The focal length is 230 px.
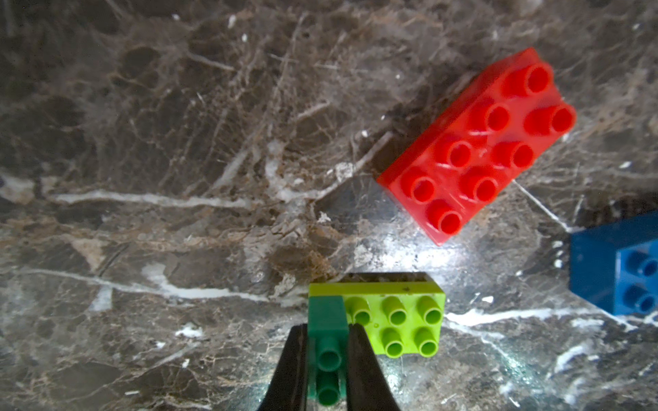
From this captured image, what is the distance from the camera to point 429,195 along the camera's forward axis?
81 millimetres

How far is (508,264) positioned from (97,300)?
201 mm

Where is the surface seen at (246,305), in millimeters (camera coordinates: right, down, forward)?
(-39, 46, 113)

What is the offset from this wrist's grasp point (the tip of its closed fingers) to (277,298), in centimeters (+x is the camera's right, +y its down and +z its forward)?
(-2.4, -0.7, 1.8)

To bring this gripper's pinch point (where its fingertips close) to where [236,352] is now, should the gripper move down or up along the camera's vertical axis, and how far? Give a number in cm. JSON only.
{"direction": "down", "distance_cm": 2.1}

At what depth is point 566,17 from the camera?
0.092m

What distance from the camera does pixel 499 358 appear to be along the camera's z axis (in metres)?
0.130

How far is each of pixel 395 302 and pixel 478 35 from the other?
0.357 ft

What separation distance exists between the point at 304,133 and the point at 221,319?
94 mm

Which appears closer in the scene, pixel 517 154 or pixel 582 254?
pixel 517 154

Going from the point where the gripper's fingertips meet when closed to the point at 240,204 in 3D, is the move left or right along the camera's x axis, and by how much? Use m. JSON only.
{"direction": "left", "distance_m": 0.038}

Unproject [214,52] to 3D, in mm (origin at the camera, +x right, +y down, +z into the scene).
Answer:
(-43, -55, 88)

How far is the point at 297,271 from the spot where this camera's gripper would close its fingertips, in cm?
2.9

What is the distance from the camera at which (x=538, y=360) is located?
13.1 cm

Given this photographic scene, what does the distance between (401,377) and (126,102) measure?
181 mm

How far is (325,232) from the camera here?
10.7 centimetres

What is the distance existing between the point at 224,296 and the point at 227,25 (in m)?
0.108

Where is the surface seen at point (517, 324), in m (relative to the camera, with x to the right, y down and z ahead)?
(0.104, 0.060, 0.125)

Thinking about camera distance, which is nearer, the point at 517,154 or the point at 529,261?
the point at 517,154

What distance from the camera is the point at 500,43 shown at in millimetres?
93

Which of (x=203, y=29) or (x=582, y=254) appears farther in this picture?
(x=582, y=254)

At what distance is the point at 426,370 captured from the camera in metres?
0.129

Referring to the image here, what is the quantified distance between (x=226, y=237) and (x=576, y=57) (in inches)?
6.55

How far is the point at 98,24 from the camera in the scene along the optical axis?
0.084 meters

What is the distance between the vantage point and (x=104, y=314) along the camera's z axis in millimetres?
111
